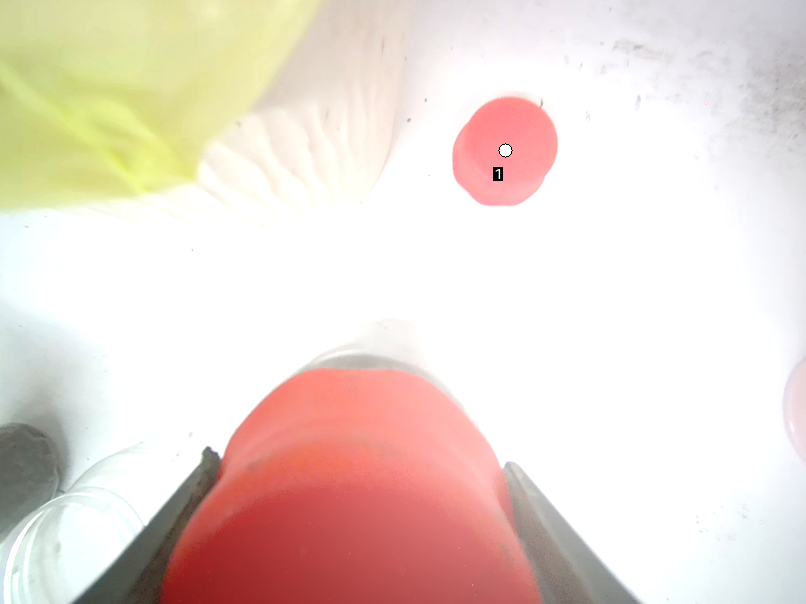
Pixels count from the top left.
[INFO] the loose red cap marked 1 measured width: 7 centimetres
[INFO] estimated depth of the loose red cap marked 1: 26 centimetres
